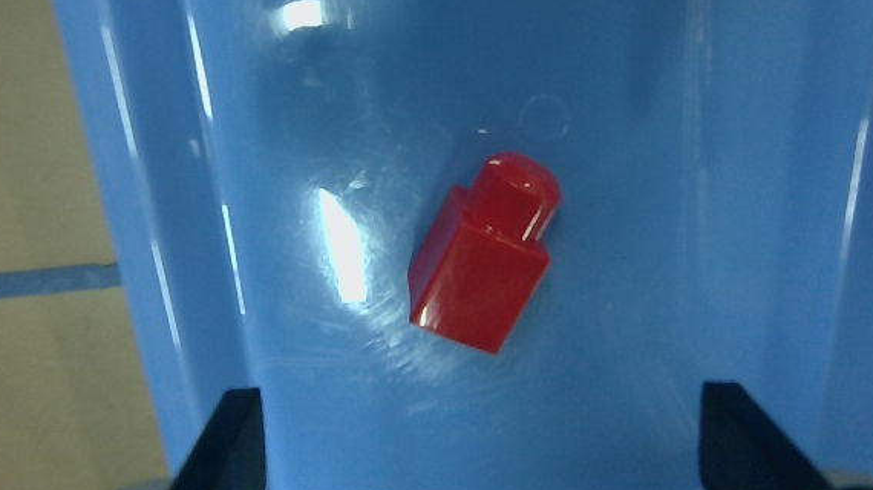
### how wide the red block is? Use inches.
1.5 inches.

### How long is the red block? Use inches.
2.4 inches.

